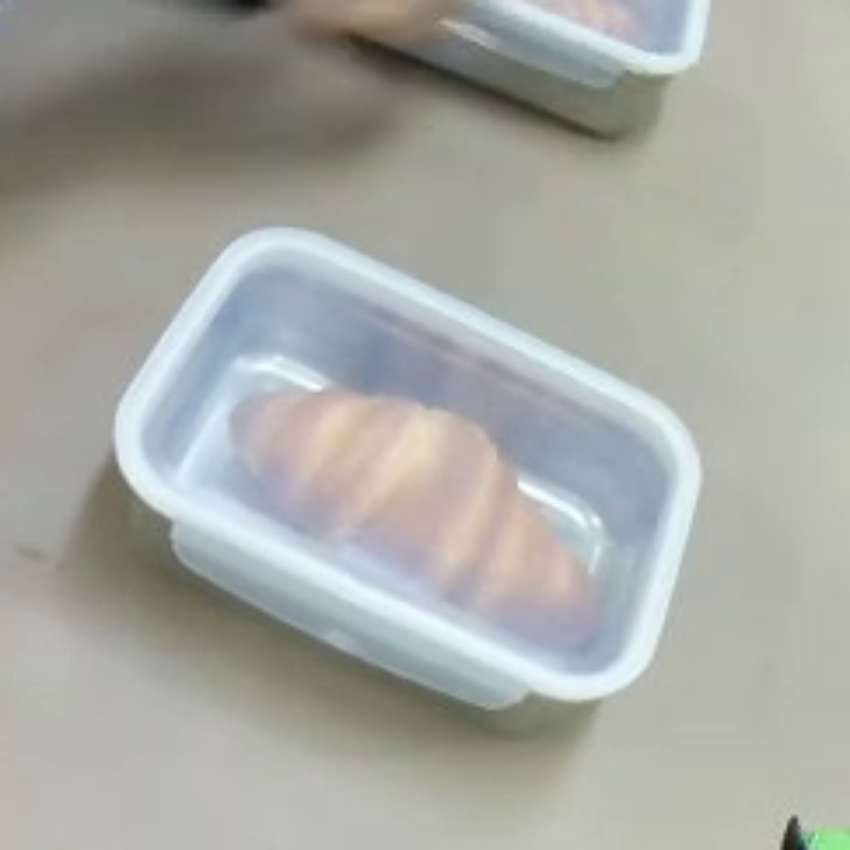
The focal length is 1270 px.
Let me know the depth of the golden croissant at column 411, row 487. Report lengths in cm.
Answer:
roughly 44 centimeters
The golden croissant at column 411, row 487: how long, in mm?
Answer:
roughly 146 millimeters
